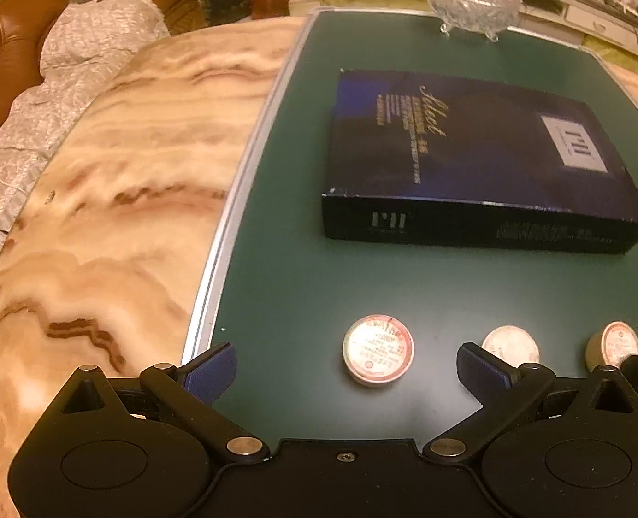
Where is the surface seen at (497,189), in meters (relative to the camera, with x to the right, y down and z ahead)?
(0.120, -0.048, 0.208)

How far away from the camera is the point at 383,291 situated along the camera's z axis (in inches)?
9.16

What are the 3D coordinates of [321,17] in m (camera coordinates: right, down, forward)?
(-0.004, -0.418, 0.492)

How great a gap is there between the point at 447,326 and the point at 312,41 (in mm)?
440

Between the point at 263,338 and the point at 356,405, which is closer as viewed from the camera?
the point at 356,405

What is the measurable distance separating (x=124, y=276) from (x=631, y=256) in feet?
1.527

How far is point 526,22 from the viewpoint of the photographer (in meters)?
1.287

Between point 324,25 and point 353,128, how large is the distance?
0.361 metres

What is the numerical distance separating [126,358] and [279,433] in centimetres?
13.8

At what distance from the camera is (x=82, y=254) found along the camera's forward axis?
0.293 m

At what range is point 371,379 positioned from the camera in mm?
181

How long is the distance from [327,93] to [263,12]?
1.618 metres

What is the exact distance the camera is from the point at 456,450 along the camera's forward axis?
5.6 centimetres

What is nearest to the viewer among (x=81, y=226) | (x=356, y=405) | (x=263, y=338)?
(x=356, y=405)

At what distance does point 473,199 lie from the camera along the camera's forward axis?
0.672 ft

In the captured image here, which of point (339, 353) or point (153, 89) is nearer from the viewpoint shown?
point (339, 353)

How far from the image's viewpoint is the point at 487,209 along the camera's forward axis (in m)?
0.206

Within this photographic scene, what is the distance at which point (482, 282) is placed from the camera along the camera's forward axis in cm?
22.8

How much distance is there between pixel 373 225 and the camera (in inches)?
9.27

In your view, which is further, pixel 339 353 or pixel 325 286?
pixel 325 286

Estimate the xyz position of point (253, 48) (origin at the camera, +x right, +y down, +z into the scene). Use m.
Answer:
(-0.110, -0.334, 0.470)

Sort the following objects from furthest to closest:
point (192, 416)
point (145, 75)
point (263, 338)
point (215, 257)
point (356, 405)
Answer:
point (145, 75)
point (215, 257)
point (263, 338)
point (356, 405)
point (192, 416)

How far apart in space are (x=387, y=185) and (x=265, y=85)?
279mm
